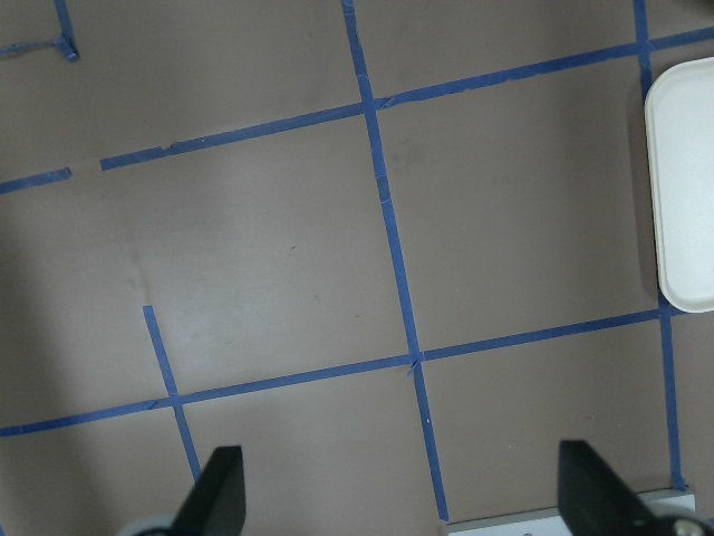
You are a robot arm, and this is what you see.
<question>how much do we translate the arm in the plane perpendicular to the gripper's axis to target the white tray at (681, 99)
No need to be exact.</question>
<answer>Right by 27 centimeters, then up by 18 centimeters.</answer>
<question>Tell me the along-axis distance from the gripper's tips to the white tray. No need to be exact.</question>
<answer>30 centimeters.</answer>
